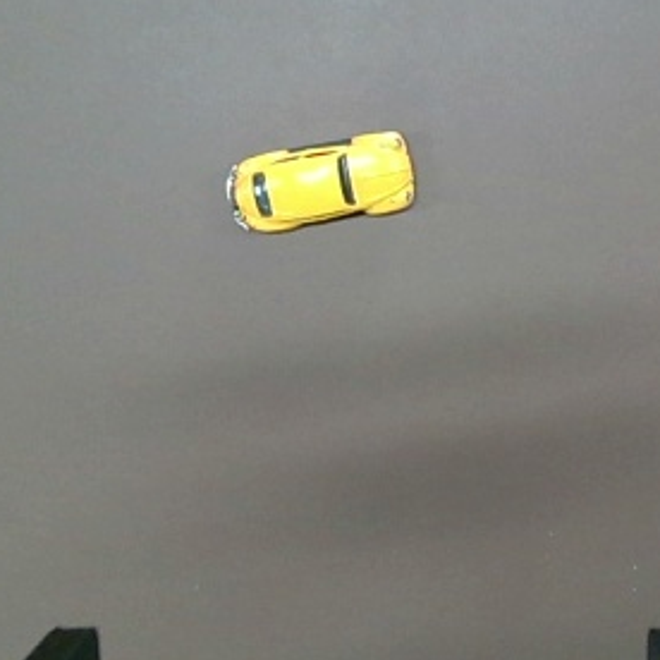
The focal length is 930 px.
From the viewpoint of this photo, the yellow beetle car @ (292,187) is 0.538 m away.
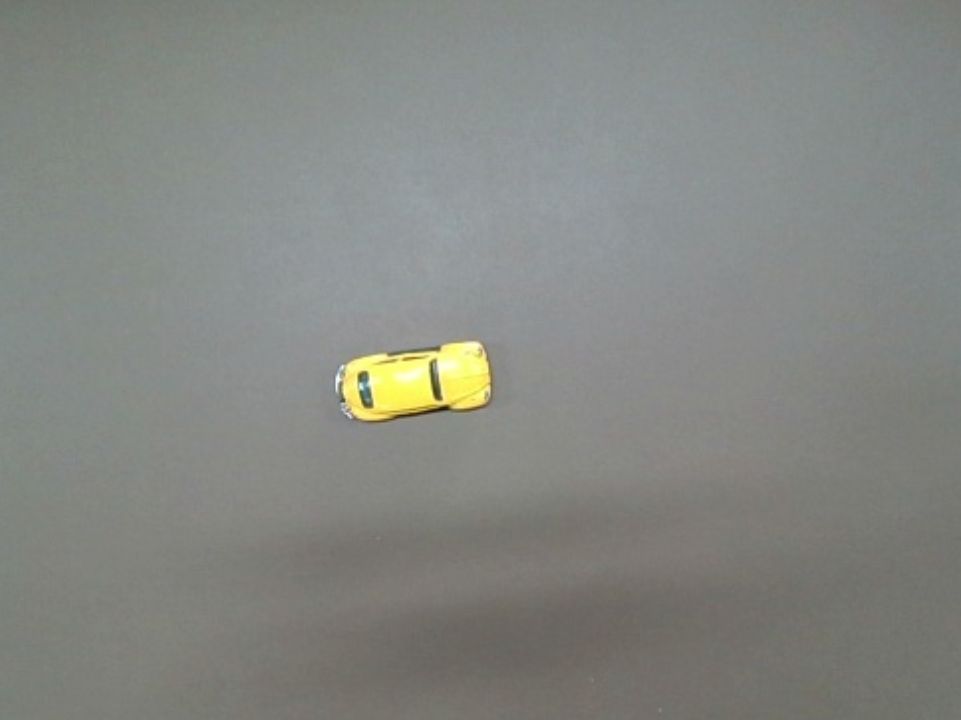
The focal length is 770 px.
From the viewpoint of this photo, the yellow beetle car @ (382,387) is 0.541 m away.
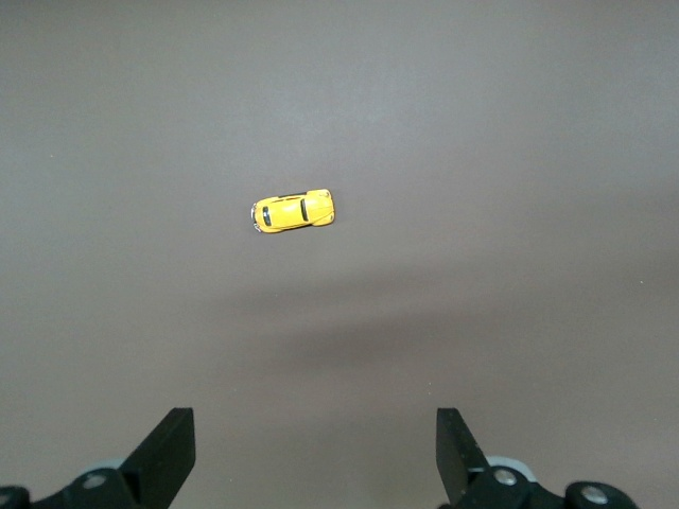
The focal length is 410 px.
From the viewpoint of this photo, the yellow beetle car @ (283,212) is 0.539 m away.
